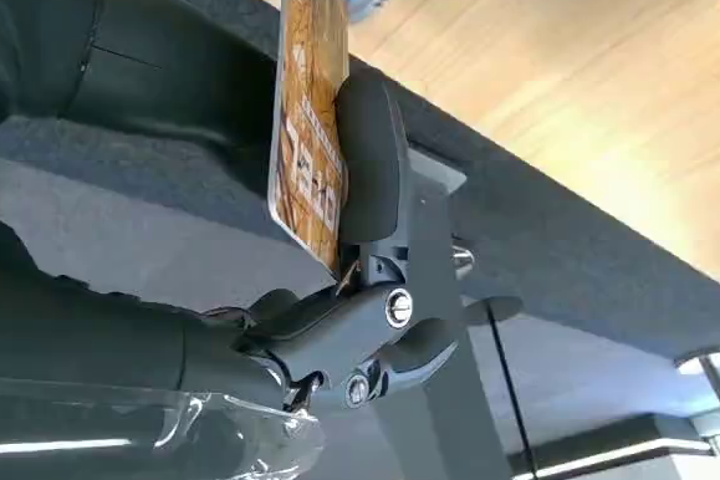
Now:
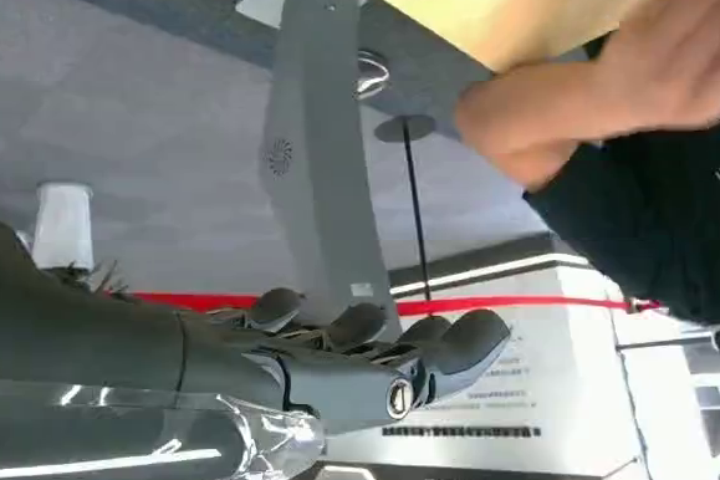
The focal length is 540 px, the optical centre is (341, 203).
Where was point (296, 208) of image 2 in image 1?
[410, 420]
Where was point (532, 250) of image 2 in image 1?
[636, 435]
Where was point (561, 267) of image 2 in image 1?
[676, 456]
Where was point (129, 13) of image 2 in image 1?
[221, 218]
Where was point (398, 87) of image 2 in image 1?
[483, 269]
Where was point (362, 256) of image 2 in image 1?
[492, 477]
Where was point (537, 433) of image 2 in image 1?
out of view
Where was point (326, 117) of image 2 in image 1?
[431, 313]
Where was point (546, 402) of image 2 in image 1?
out of view
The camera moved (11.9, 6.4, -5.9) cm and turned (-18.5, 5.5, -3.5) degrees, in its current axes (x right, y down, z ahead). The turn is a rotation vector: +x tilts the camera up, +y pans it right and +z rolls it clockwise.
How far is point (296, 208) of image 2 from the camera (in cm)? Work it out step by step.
In image 1: (410, 420)
Lens distortion: small
With the camera's turn undone = (410, 420) rotated by (18.5, -5.5, 3.5) degrees = (347, 236)
Disparity in x = 347 − 296 = 51 px
Pixels from centre = 347 − 341 = 6 px
Depth = (focal length × move right − pixels from centre × move ahead) / disparity = (540 × 11.9 − 6 × (-5.9)) / 51 = (6426 − (-35.4)) / 51 = 6461.4 / 51 = 126.7 cm
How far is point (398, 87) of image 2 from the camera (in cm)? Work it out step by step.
In image 1: (483, 269)
Lens distortion: small
With the camera's turn undone = (483, 269) rotated by (18.5, -5.5, 3.5) degrees = (431, 100)
Disparity in x = 431 − 398 = 33 px
Pixels from centre = 431 − 341 = 90 px
Depth = (focal length × move right − pixels from centre × move ahead) / disparity = (540 × 11.9 − 90 × (-5.9)) / 33 = (6426 − (-531)) / 33 = 6957 / 33 = 210.8 cm
